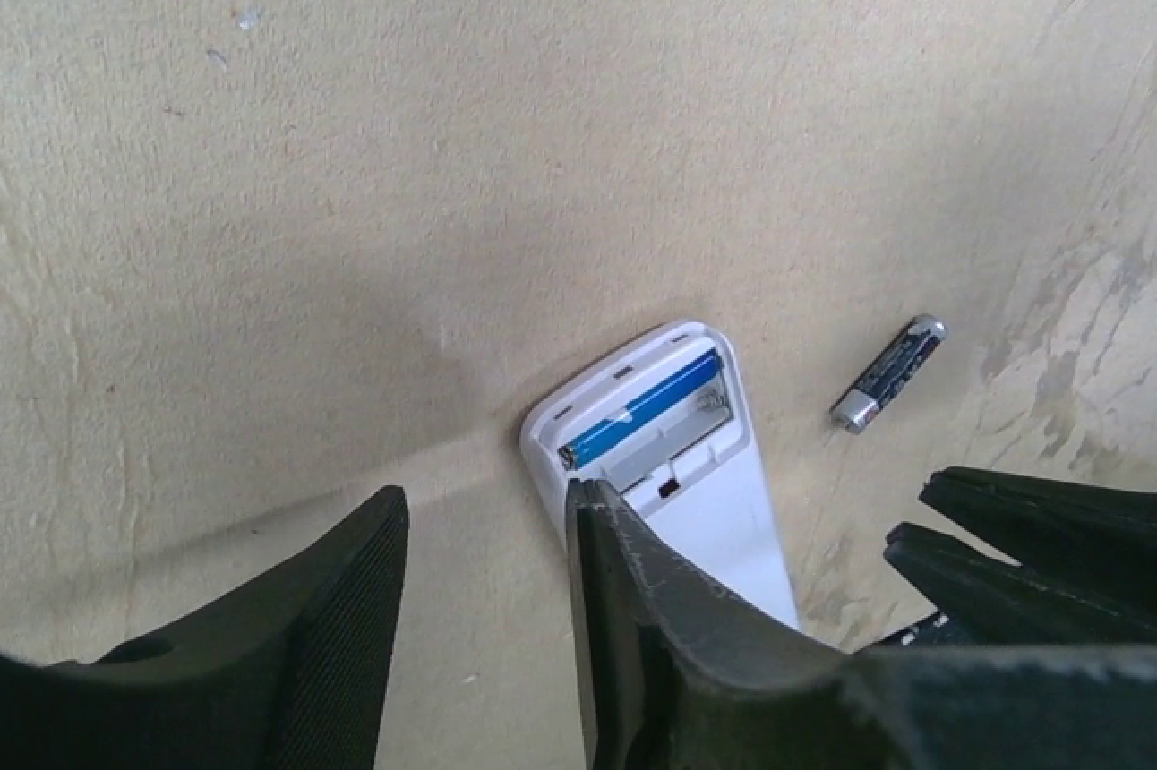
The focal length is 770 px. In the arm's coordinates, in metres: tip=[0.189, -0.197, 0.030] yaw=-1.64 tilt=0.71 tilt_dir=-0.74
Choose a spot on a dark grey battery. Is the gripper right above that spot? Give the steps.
Dark grey battery: pixel (882, 380)
Where the gripper would land: (451, 447)
Error right in the picture: about 0.133 m
Error up in the picture: about -0.003 m
Picture right, in the arm's axes = (cos(yaw), sin(yaw)) = (cos(-1.64), sin(-1.64)) = (-0.069, -0.998)
Picture up, in the arm's axes = (-sin(yaw), cos(yaw)) = (0.998, -0.069)
Move = error right * picture right + error up * picture up = 0.133 * (-0.069, -0.998) + (-0.003) * (0.998, -0.069) = (-0.012, -0.133) m
Goal = tip + move = (0.189, -0.197) + (-0.012, -0.133) = (0.177, -0.330) m
Length of the move = sqrt((-0.012)^2 + (-0.133)^2) = 0.134 m
Lined up (within 0.02 m)? 0.134 >= 0.02, so no
